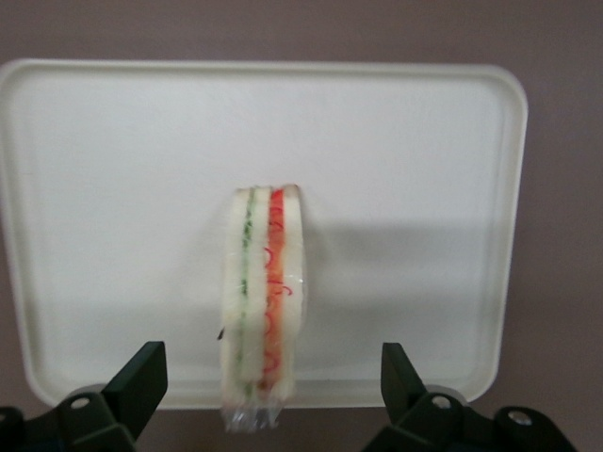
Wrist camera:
Test: the sandwich width greater than 23 mm? Yes or no?
=> Yes
I'd like the real length of the sandwich, please.
=> 160 mm
For this photo, is the sandwich or the tray closer to the camera?
=> The sandwich
